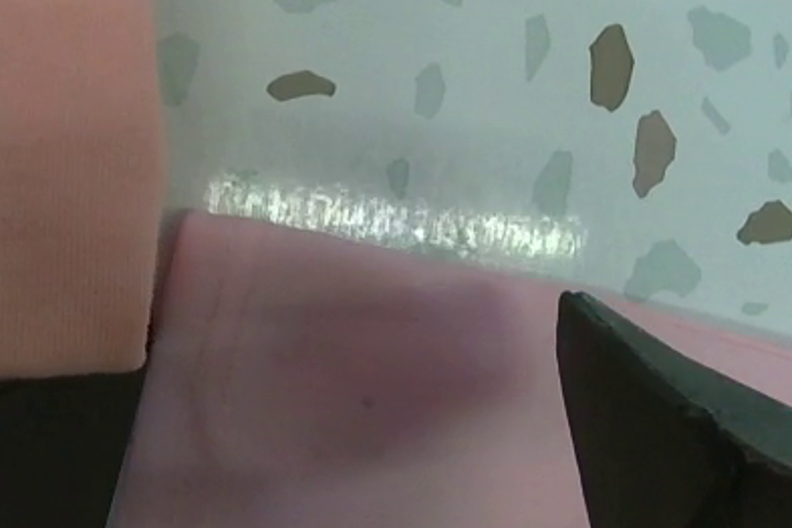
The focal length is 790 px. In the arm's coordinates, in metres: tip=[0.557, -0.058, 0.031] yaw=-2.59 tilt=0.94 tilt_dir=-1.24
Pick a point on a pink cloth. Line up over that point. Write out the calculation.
Pink cloth: pixel (351, 484)
Spot straight below the gripper: (329, 301)
Gap right in the picture ≈ 0.005 m
Gap up in the picture ≈ -0.040 m
Picture right, in the arm's axes = (cos(yaw), sin(yaw)) = (cos(-2.59), sin(-2.59)) = (-0.852, -0.524)
Picture up, in the arm's axes = (-sin(yaw), cos(yaw)) = (0.524, -0.852)
Move = gap right × picture right + gap up × picture up = 0.005 × (-0.852, -0.524) + (-0.040) × (0.524, -0.852) = (-0.025, 0.031) m
Goal = tip + move = (0.557, -0.058) + (-0.025, 0.031) = (0.532, -0.027) m
Length of the move = √((-0.025)² + 0.031²) = 0.040 m
Lined up already (within 0.02 m)? 0.040 ≥ 0.02, so no
